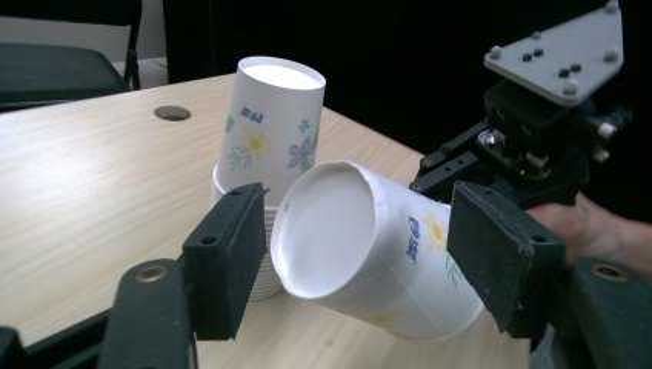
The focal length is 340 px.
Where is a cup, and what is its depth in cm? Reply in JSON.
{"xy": [363, 260], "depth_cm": 12.6}
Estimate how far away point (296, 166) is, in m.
0.211
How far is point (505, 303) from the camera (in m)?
0.076
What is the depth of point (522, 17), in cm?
87.8
